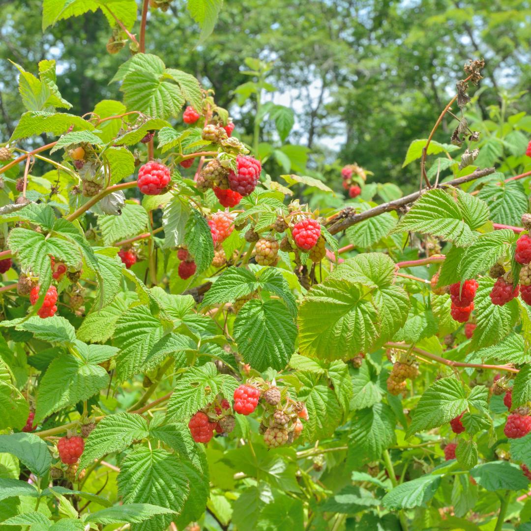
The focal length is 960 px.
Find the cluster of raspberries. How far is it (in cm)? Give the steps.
Pixel: (246, 404)
Edge pixels: (190, 419), (307, 413)
Size in pixels = √((307 - 190)² + (419 - 413)²) = 117 px
Real size ≈ 6.4 cm
Distance from the camera = focal length × real size / size in pixels = 960 × 6.4 / 117 = 52.5 cm
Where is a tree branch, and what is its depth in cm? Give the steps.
Pixel: (394, 204)
Edge pixels: (327, 226), (495, 169)
Size in pixels = √((495 - 327)² + (226 - 169)²) = 177 px
Real size ≈ 12.3 cm
Distance from the camera = focal length × real size / size in pixels = 960 × 12.3 / 177 = 66.7 cm
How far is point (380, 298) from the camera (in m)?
0.549
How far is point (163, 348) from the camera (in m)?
0.528
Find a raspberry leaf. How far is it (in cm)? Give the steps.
Pixel: (445, 218)
Edge pixels: (403, 217), (487, 219)
Size in pixels = √((487 - 403)² + (219 - 217)²) = 84 px
Real size ≈ 4.8 cm
Distance from the camera = focal length × real size / size in pixels = 960 × 4.8 / 84 = 54.9 cm
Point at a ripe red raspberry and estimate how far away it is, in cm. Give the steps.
Pixel: (245, 175)
Edge pixels: (238, 192), (251, 157)
Size in pixels = √((251 - 238)² + (192 - 157)²) = 37 px
Real size ≈ 2.1 cm
Distance from the camera = focal length × real size / size in pixels = 960 × 2.1 / 37 = 54.5 cm
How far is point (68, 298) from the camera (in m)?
0.664
